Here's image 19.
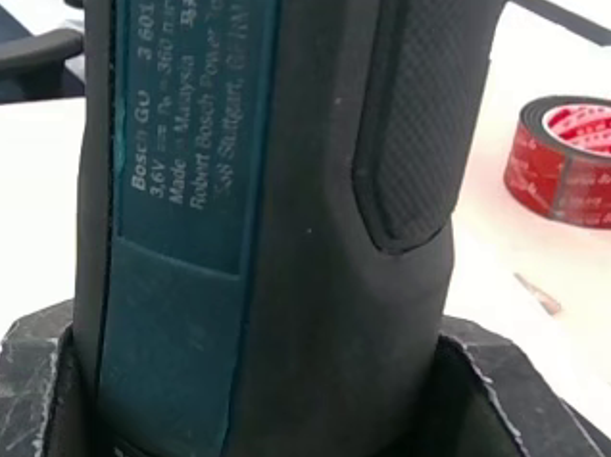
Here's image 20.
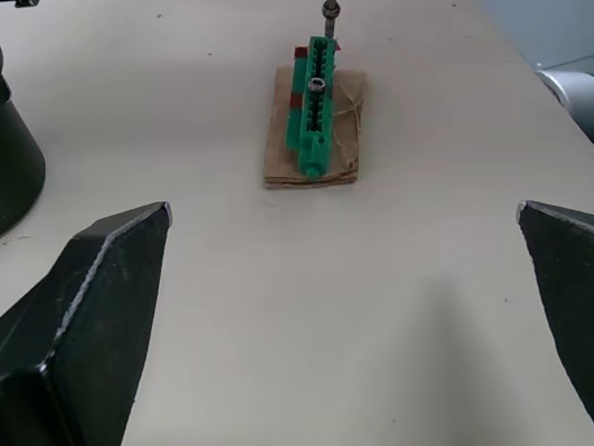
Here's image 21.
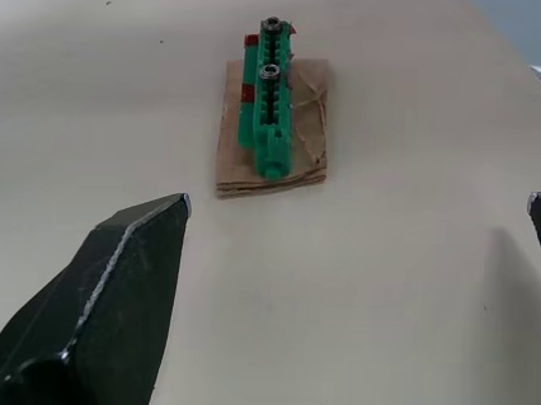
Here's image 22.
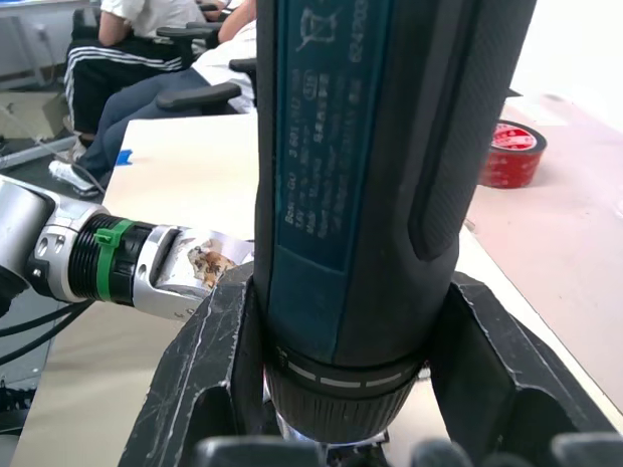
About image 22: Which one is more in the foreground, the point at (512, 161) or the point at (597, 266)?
point at (597, 266)
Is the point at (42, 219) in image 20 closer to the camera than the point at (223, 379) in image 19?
no
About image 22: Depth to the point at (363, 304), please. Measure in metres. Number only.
0.062
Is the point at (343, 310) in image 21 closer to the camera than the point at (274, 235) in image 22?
no
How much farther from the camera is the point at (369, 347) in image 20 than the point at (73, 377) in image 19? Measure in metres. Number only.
0.039
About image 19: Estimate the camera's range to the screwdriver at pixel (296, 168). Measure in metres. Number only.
0.059
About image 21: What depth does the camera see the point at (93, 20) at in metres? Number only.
0.168
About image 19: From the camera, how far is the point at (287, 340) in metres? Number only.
0.065
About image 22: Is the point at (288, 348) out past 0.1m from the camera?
no
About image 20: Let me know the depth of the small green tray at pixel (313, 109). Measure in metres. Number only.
0.140
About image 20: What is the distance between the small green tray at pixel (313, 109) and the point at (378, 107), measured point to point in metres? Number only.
0.027
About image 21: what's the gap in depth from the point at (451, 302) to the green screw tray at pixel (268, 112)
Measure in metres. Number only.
0.025
